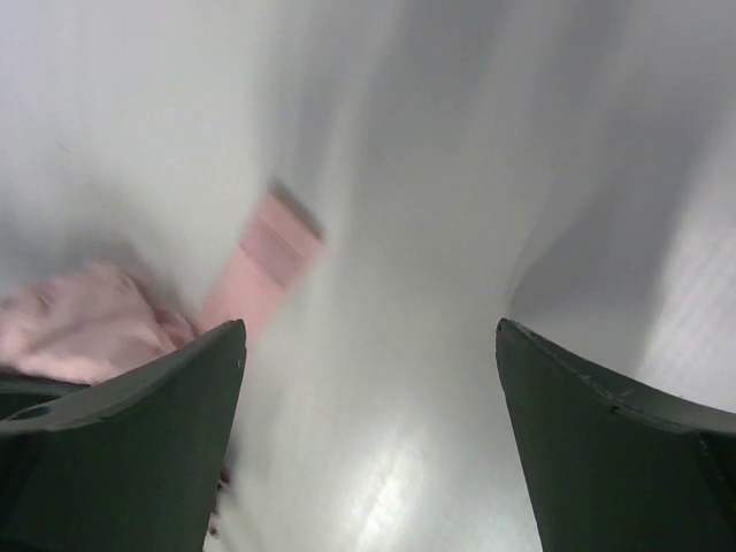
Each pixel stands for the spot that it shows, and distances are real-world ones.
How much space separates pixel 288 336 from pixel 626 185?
0.517 feet

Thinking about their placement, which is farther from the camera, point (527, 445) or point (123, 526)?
point (527, 445)

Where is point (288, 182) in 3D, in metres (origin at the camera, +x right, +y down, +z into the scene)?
(-0.035, -0.040, 0.197)

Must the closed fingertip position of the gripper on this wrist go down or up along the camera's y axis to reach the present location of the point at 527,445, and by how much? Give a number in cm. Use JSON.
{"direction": "down", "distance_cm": 2.9}

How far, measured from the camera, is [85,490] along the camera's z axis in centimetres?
6.8

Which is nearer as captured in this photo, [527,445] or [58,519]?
[58,519]

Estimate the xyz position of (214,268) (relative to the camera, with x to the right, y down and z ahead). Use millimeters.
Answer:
(-77, -3, 227)

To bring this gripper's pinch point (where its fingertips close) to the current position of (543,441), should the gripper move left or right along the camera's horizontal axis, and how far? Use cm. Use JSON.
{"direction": "right", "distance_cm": 4.4}

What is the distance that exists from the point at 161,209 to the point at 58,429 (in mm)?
186

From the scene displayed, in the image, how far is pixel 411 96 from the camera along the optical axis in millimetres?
166

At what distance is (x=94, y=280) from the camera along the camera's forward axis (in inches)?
9.44

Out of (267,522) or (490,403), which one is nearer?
(490,403)

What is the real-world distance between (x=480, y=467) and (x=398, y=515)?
58mm

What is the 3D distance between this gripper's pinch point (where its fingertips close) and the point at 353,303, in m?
0.053

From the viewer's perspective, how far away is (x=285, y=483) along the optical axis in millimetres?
252

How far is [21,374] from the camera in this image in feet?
0.727

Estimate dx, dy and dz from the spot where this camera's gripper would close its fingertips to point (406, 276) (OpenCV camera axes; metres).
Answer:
(0.018, -0.016, 0.039)

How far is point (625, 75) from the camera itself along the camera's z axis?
0.454 ft

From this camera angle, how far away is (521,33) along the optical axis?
146mm

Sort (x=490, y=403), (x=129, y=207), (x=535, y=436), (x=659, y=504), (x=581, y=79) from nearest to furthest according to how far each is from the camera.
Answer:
(x=659, y=504) → (x=535, y=436) → (x=581, y=79) → (x=490, y=403) → (x=129, y=207)

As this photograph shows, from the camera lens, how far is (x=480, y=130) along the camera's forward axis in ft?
0.525

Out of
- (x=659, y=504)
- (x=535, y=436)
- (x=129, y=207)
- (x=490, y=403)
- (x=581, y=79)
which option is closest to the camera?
(x=659, y=504)

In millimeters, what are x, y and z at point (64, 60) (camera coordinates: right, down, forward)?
(-149, -105, 221)

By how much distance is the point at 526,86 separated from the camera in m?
0.150

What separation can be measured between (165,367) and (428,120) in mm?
123

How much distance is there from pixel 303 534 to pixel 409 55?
257 millimetres

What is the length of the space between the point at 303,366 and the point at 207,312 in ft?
0.195
